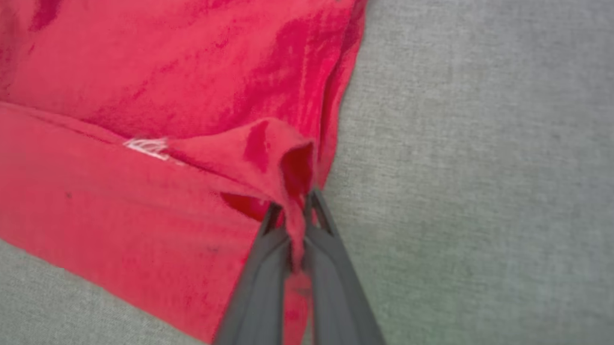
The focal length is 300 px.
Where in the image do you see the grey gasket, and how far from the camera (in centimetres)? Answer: no grey gasket in this image
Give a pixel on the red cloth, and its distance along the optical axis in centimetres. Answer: (150, 80), 16.1cm
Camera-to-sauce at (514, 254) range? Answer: not in frame
